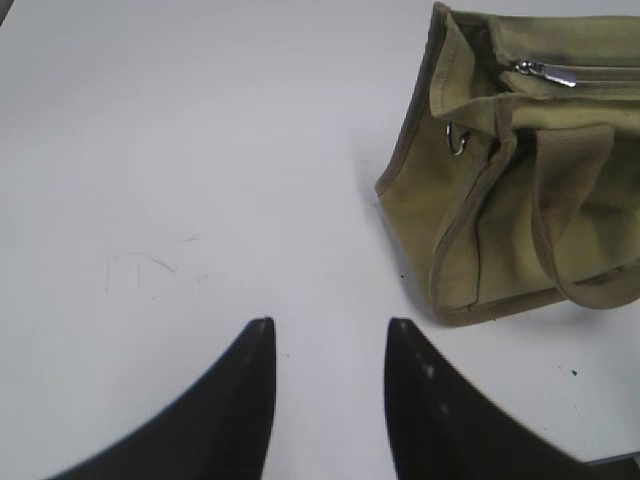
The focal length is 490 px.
**Tell me whether the bag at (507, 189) sits left of the fingers. Reply YES or NO.**
NO

**How far is the fingertip position from the zipper at (565, 75)?**
Roughly 27 cm.

**how far forward along the gripper's axis is the bag relative to the finger tips**
Still 21 cm.

